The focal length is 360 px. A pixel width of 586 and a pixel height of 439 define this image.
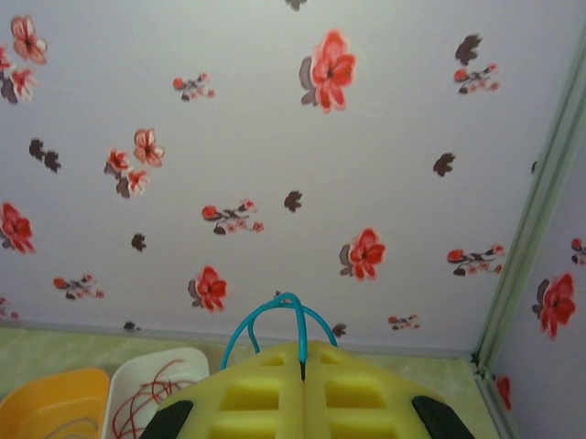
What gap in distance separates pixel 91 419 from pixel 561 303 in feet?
2.641

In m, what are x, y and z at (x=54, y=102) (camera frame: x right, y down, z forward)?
(-0.420, -0.204, 0.614)

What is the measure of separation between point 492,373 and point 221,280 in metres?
0.609

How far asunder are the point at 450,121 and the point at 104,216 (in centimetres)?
66.2

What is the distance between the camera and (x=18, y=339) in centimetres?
77.4

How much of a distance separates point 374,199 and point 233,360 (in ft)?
1.424

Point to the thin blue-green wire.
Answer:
(274, 307)

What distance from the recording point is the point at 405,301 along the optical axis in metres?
0.737

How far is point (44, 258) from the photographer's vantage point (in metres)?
0.764

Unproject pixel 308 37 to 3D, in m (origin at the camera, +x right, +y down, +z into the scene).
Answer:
(0.019, -0.279, 0.540)

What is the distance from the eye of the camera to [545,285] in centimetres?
59.8

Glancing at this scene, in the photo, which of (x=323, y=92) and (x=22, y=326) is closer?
(x=323, y=92)

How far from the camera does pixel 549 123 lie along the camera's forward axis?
1.847ft

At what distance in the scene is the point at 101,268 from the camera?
0.763m

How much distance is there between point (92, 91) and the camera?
0.600m

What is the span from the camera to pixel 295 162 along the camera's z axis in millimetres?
627

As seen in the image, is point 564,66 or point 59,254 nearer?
point 564,66

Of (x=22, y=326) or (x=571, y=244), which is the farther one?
(x=22, y=326)
